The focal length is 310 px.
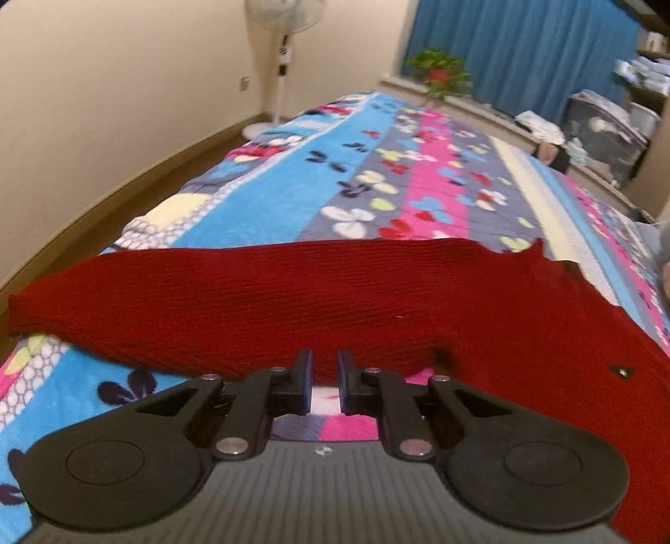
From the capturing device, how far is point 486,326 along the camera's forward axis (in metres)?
0.28

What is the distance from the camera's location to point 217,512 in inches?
1.57

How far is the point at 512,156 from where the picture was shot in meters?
0.99

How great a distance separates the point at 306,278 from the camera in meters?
0.28

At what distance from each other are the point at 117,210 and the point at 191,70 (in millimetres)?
739

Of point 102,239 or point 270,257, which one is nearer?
point 270,257

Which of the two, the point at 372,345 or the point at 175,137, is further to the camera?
the point at 175,137

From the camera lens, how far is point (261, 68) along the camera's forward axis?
156.1cm

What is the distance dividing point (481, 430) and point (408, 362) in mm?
180

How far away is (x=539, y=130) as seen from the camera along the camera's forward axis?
147.5cm

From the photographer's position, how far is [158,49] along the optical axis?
0.87 meters

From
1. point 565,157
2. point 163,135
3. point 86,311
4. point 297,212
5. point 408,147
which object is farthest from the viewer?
point 565,157

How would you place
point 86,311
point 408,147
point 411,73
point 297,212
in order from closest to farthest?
1. point 86,311
2. point 297,212
3. point 408,147
4. point 411,73

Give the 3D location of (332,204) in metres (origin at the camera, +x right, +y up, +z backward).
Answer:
(0.009, 0.102, -0.416)

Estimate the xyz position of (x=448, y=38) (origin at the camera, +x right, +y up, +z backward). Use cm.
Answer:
(92.6, 182.1, -168.8)

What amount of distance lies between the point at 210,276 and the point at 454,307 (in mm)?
232

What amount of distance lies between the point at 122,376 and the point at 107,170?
1.16 m

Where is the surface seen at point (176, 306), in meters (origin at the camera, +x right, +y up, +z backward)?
(-0.119, -0.022, -0.229)

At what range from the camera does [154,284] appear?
239 millimetres

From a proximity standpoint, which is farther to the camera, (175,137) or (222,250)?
(175,137)

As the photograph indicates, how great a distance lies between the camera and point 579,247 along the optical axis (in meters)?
0.56

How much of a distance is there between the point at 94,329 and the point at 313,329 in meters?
0.18

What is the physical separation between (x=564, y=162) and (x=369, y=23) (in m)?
1.45
